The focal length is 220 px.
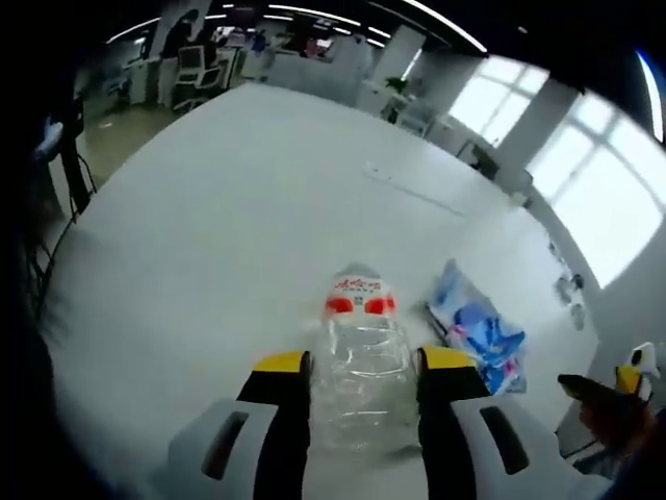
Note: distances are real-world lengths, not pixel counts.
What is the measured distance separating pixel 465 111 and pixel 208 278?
4467mm

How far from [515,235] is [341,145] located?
26.80 inches

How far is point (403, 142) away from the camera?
2.286 ft

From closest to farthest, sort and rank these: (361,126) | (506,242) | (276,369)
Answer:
(276,369) → (506,242) → (361,126)

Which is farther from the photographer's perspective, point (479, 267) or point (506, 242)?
point (506, 242)

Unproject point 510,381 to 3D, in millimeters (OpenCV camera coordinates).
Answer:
(213, 171, 210)

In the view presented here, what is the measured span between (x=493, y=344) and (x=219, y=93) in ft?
11.71

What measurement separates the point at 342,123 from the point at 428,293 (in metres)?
0.55

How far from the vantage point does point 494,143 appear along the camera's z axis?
8.090 ft

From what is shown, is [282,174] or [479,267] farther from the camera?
[479,267]

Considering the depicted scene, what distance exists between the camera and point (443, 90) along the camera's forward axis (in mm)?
3461

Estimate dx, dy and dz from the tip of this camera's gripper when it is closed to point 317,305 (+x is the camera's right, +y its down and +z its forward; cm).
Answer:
(-3.2, -0.4, 8.1)

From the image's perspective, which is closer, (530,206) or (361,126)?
(361,126)

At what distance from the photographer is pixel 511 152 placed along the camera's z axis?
7.269ft

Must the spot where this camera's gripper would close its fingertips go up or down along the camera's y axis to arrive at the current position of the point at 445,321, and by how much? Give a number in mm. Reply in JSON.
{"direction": "down", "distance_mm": 28}

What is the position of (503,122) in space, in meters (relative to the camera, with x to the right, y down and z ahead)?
(2.238, -2.022, 2.305)

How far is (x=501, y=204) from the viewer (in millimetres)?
843

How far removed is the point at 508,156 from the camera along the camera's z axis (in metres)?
2.28

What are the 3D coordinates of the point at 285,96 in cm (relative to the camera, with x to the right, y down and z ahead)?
(-24.2, -56.2, 59.8)

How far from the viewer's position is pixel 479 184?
2.742 ft

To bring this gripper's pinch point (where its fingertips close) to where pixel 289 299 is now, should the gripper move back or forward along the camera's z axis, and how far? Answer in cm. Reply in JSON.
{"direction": "forward", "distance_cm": 7.3}

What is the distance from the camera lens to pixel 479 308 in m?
0.28

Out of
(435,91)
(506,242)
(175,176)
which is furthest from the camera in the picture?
(435,91)

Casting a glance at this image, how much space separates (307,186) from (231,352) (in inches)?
9.67

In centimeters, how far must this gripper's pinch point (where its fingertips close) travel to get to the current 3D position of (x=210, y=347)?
11.6

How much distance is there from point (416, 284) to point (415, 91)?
547.0 centimetres

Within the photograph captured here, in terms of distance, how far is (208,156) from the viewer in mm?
267
